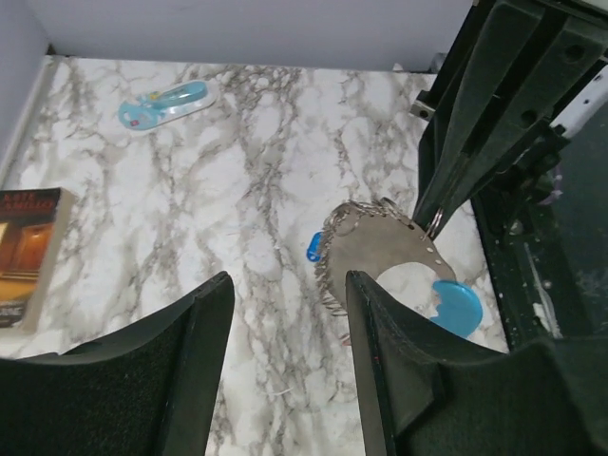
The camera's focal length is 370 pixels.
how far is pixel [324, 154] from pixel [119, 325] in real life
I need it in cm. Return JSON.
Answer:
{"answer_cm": 39.4}
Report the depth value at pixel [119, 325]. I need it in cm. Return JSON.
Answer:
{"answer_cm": 47.0}
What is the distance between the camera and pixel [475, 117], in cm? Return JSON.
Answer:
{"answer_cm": 19.4}
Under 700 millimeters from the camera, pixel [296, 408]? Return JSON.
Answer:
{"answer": true}
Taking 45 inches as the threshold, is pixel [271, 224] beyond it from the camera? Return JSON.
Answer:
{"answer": false}
